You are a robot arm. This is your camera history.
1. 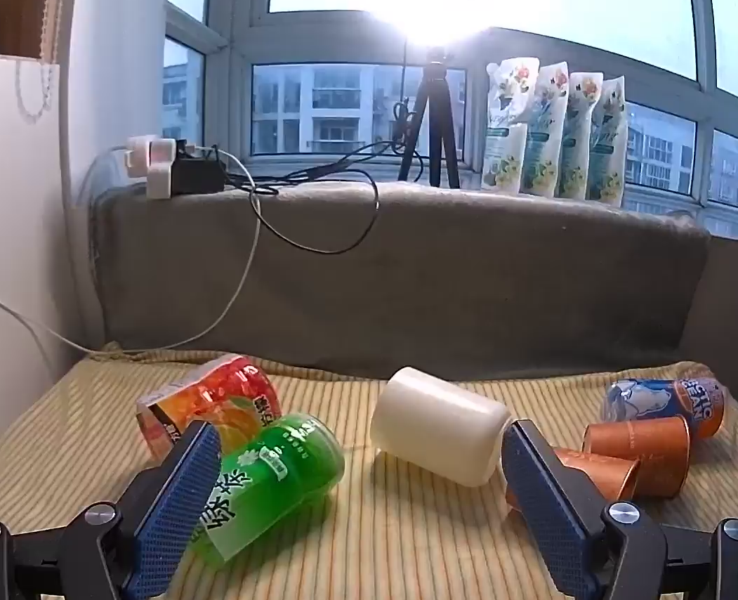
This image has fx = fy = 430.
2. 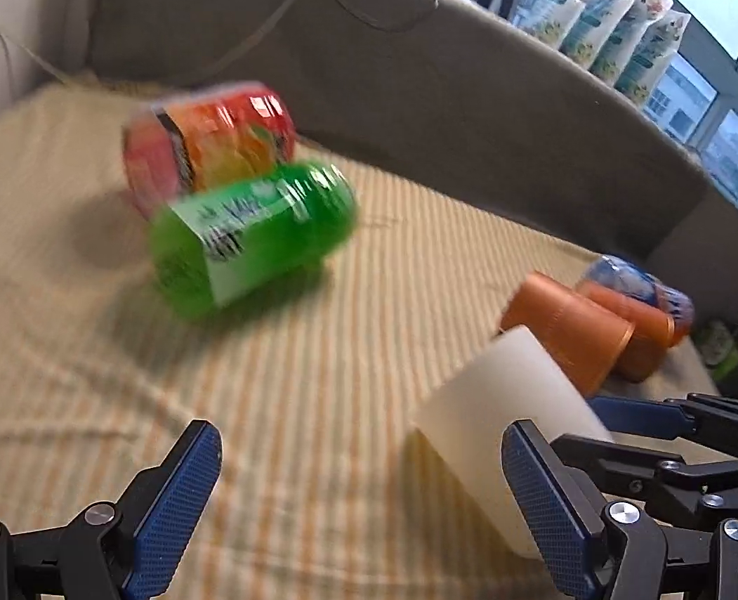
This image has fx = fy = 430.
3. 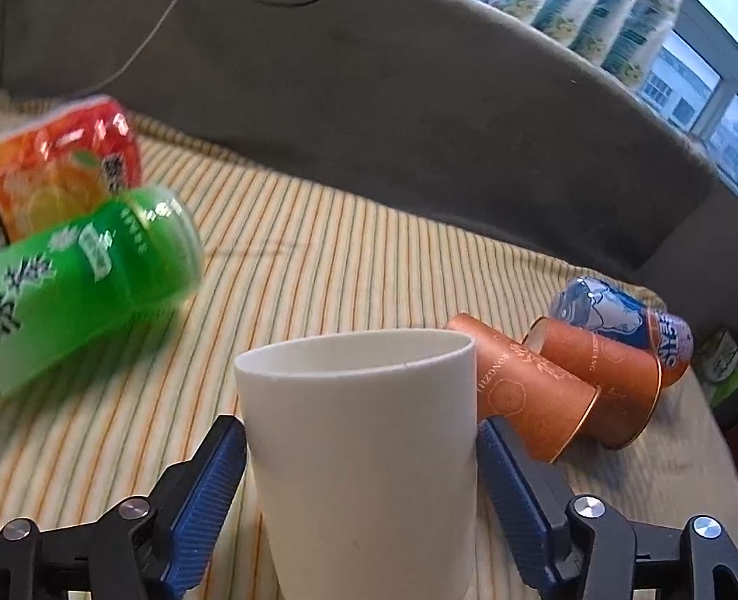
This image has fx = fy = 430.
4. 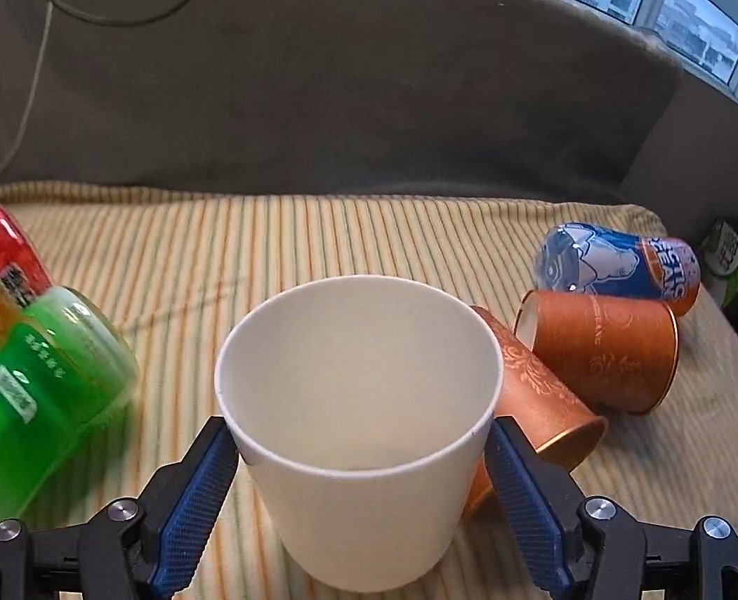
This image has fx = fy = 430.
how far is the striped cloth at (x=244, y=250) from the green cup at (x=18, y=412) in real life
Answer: Roughly 180 millimeters
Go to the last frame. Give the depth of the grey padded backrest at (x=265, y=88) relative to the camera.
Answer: Roughly 307 millimeters
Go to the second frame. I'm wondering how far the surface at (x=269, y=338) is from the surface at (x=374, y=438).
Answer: Roughly 77 millimeters
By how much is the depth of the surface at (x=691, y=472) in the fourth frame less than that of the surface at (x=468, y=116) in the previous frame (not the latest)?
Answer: 170 millimeters
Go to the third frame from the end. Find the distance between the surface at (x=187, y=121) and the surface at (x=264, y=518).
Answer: Roughly 209 millimeters
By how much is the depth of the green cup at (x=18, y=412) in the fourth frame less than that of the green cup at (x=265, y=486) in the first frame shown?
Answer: 124 millimeters
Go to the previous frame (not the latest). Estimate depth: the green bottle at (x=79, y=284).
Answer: Roughly 148 millimeters
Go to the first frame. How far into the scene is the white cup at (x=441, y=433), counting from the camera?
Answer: Roughly 302 millimeters
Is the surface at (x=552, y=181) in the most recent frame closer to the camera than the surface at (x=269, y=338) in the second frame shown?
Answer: No
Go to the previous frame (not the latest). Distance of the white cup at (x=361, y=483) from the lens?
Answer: Roughly 97 millimeters
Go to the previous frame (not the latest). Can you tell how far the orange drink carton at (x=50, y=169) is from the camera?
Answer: Roughly 162 millimeters
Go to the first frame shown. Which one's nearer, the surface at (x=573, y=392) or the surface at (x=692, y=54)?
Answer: The surface at (x=573, y=392)
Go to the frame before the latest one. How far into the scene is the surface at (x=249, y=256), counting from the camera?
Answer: Roughly 269 millimeters
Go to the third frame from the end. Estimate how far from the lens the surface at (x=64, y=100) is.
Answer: Roughly 319 millimeters
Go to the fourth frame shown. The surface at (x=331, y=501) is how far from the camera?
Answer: Roughly 92 millimeters
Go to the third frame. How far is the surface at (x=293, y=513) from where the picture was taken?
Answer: Roughly 105 millimeters
